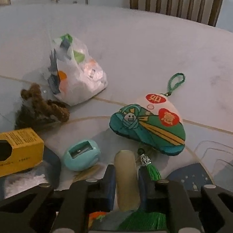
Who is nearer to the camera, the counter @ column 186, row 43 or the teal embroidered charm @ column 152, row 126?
The teal embroidered charm is closer.

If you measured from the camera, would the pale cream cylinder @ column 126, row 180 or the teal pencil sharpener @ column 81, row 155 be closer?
The pale cream cylinder is nearer.

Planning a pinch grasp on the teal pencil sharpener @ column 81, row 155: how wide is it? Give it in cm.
Somewhere near 4.1 cm.

